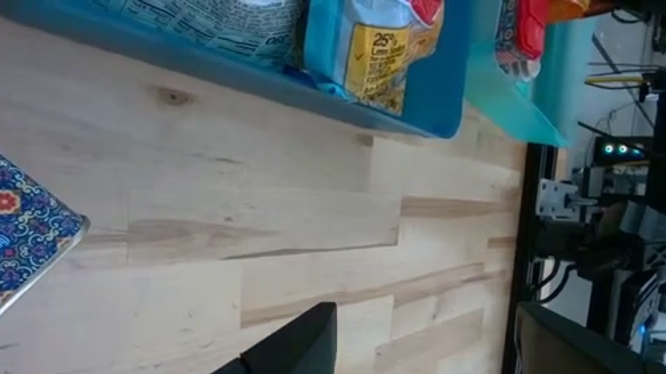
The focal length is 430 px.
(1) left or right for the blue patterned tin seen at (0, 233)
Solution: left
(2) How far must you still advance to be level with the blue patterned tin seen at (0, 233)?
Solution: 29 millimetres
